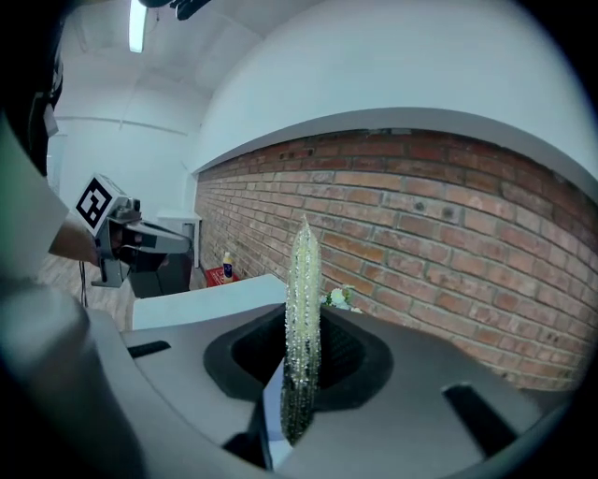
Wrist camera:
What's the spatial distance between the spot at pixel [257, 211] and the spot at pixel [199, 270]? Answer in m.
Best guess: 1.711 meters.
How far is the spot at pixel [191, 161] to the spot at pixel [342, 147]? Answer in m.
About 2.727 meters, straight-line.
camera distance: the spot at pixel [199, 270] less than the spot at pixel [257, 211]? Reply YES or NO.
NO.
How long would a straight line from the spot at pixel [325, 210] to the spot at pixel [313, 201] be? Answer in m.
Just about 0.069 meters.
Compare the depth of the spot at pixel [191, 161] and the spot at pixel [325, 210]. Which is farther?
The spot at pixel [191, 161] sits farther back.
Which is at a greater distance from the camera, the spot at pixel [331, 123] or the spot at pixel [342, 147]?
That's the spot at pixel [342, 147].
What is the distance between the camera and the spot at pixel [313, 201]? Answer in m.
Close to 0.563 meters.
